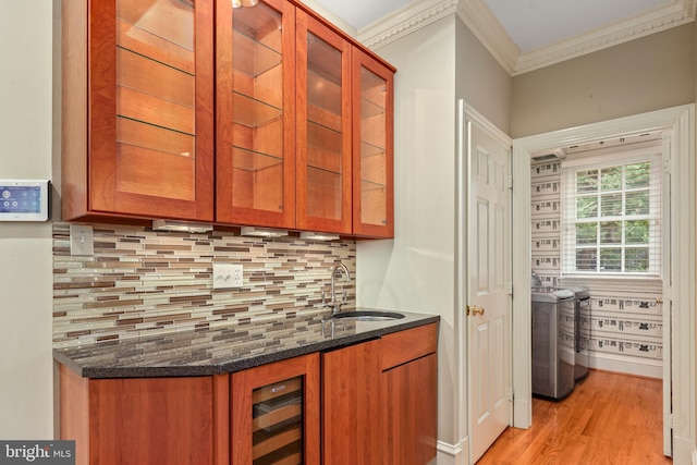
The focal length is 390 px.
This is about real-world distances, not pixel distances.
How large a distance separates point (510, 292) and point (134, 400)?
2443mm

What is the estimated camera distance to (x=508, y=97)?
2.88 metres

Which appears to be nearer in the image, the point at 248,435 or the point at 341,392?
the point at 248,435

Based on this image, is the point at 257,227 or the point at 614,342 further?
the point at 614,342

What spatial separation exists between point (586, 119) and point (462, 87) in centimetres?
99

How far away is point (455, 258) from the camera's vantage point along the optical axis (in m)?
2.17

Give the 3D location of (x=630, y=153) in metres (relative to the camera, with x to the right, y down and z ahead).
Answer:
(2.91, -0.82, 4.04)

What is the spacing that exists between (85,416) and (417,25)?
8.12 ft

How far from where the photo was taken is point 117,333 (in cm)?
152

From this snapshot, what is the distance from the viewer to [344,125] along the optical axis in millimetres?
2098

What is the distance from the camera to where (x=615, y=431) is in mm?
2719

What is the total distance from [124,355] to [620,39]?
10.6 ft

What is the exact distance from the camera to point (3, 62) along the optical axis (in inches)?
54.4

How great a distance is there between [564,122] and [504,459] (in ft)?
7.33

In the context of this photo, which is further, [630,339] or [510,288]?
[630,339]

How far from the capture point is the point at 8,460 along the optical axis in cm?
135

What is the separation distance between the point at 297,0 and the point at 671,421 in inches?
124

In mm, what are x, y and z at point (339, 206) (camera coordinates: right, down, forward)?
(-49, -137, 2049)

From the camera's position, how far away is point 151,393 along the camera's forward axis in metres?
1.19

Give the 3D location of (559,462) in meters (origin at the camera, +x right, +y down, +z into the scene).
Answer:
(1.26, 1.38, 2.34)

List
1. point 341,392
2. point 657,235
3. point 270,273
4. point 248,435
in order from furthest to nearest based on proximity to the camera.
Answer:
point 657,235, point 270,273, point 341,392, point 248,435

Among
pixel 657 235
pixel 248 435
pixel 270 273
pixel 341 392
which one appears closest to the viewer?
pixel 248 435

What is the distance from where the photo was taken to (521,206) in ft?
9.25
